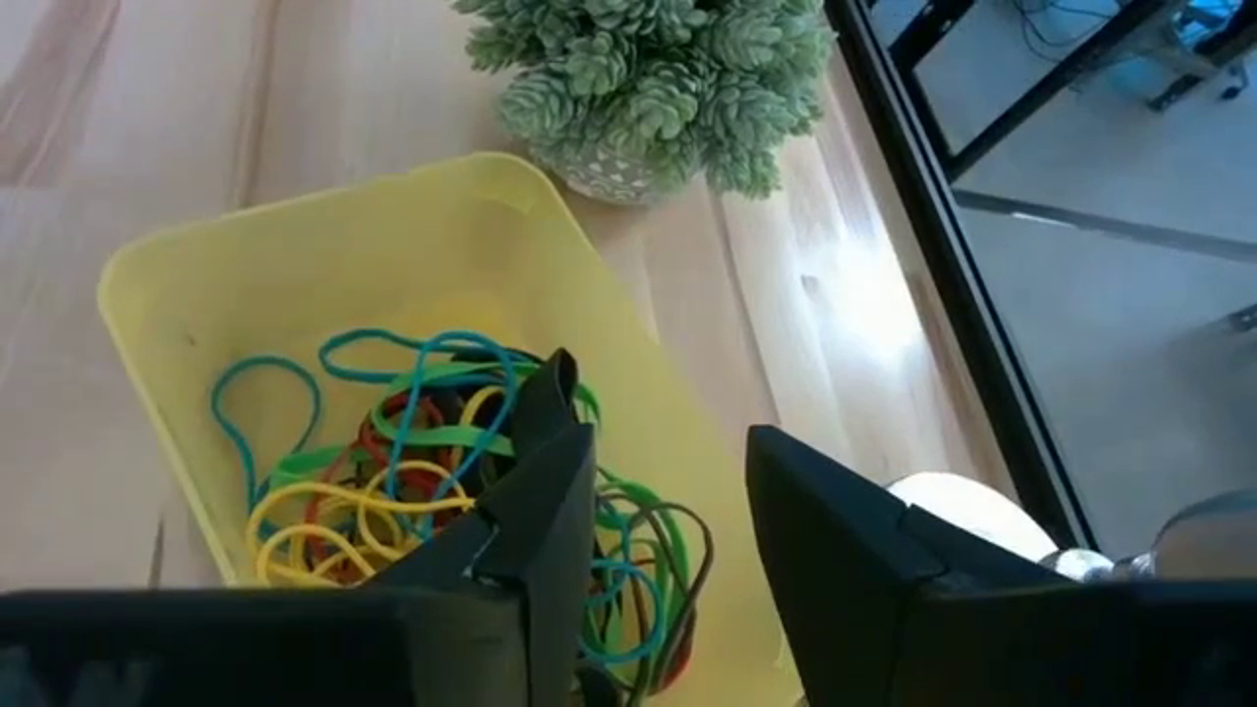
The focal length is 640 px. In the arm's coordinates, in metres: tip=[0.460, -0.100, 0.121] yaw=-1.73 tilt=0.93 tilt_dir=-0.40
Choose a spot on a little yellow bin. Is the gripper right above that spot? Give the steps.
Little yellow bin: at (417, 254)
Where the gripper would land: (534, 591)
Offset right in the picture ≈ -0.057 m
Offset up in the picture ≈ 0.104 m
Picture right, in the arm's axes = (cos(yaw), sin(yaw)) = (cos(-1.73), sin(-1.73)) = (-0.159, -0.987)
Picture up, in the arm's axes = (-sin(yaw), cos(yaw)) = (0.987, -0.159)
Move = offset right × picture right + offset up × picture up = -0.057 × (-0.159, -0.987) + 0.104 × (0.987, -0.159) = (0.112, 0.040) m
New position = tip + move = (0.460, -0.100) + (0.112, 0.040) = (0.572, -0.060) m
Length of the move = √(0.112² + 0.040²) = 0.119 m
Lined up (within 0.02 m)? 0.119 ≥ 0.02, so no
